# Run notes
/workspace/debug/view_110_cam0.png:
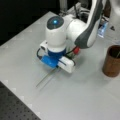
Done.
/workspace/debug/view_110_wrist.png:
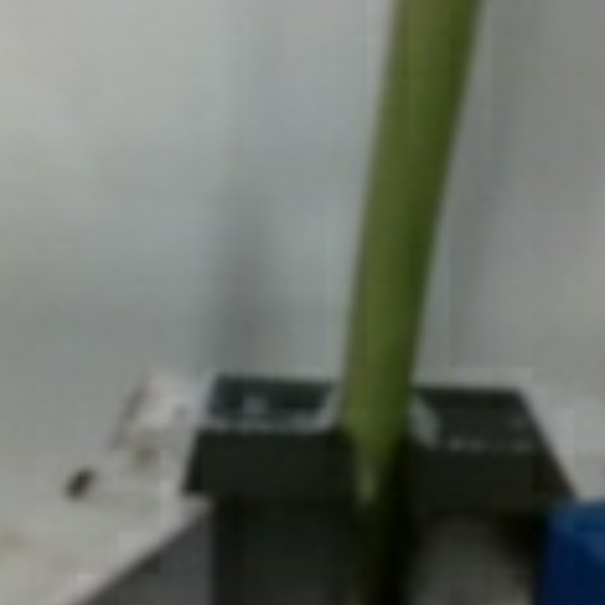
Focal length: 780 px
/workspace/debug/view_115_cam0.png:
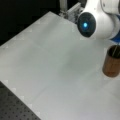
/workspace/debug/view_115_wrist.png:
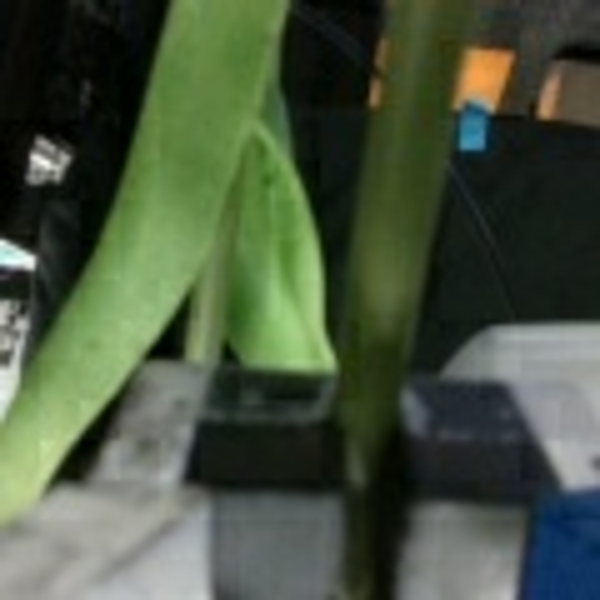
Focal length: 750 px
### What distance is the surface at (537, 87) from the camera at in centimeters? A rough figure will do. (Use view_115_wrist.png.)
223

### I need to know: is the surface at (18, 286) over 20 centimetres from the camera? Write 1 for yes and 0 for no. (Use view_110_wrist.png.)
0

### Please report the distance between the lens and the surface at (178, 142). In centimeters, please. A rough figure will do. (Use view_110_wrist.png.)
9

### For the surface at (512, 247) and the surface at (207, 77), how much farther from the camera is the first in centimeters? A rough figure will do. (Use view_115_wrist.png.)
100

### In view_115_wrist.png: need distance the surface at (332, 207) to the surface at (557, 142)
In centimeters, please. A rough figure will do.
33

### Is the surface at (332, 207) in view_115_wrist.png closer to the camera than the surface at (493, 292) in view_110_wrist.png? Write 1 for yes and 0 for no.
0

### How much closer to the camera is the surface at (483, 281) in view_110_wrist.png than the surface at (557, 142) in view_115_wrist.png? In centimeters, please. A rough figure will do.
99

